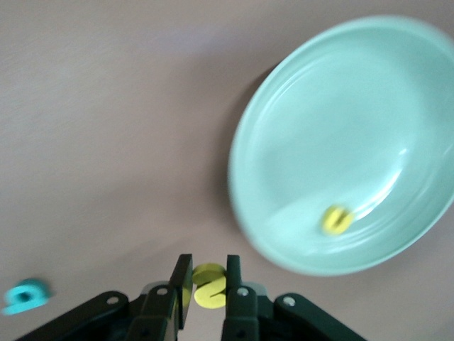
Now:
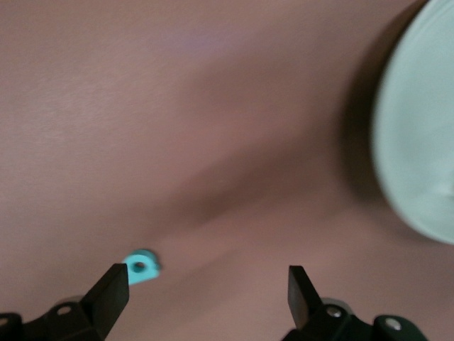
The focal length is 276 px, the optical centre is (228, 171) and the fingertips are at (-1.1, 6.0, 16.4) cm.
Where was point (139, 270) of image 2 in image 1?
[25, 299]
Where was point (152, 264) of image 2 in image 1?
[40, 293]
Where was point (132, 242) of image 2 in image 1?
[18, 272]
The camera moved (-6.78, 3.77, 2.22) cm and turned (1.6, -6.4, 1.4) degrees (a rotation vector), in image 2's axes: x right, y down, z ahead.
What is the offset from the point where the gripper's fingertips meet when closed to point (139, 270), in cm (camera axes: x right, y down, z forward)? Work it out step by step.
Match in image 1: (25, 299)
Lens distortion: small
Corrected for the turn = (25, 299) rotated by (-1.6, 6.4, -1.4) degrees = (70, 303)
Shift in x = 70 - 139 = -69 px
Pixels from centre = 70 - 228 = -158 px
Depth = (focal length * move right - pixels from centre * move ahead) / shift = (276 * (-6.78) - (-158) * 2.22) / (-69) = (-1871.28 - (-350.76)) / (-69) = -1520.52 / (-69) = 22.0 cm
Right of the camera = (x - centre x) * depth / focal length = (139 - 228) * 22.0 / 276 = -7.1 cm
Down from the camera = (y - centre y) * depth / focal length = (270 - 171) * 22.0 / 276 = 7.9 cm
Offset = (right, down, depth) - fingertips = (-7.1, 7.9, 22.0) - (-1.1, 6.0, 16.4) = (-6.0, 1.9, 5.6) cm
Between the fingers? no
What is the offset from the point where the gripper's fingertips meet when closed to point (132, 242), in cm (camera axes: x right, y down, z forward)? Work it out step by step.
Match in image 1: (18, 272)
Lens distortion: small
Corrected for the turn = (18, 272) rotated by (-1.6, 6.4, -1.4) degrees = (64, 278)
Shift in x = 64 - 132 = -68 px
Pixels from centre = 64 - 228 = -164 px
Depth = (focal length * move right - pixels from centre * move ahead) / shift = (276 * (-6.78) - (-164) * 2.22) / (-68) = (-1871.28 - (-364.08)) / (-68) = -1507.2 / (-68) = 22.2 cm
Right of the camera = (x - centre x) * depth / focal length = (132 - 228) * 22.2 / 276 = -7.7 cm
Down from the camera = (y - centre y) * depth / focal length = (242 - 171) * 22.2 / 276 = 5.7 cm
Offset = (right, down, depth) - fingertips = (-7.7, 5.7, 22.2) - (-1.1, 6.0, 16.4) = (-6.6, -0.3, 5.8) cm
Between the fingers? no
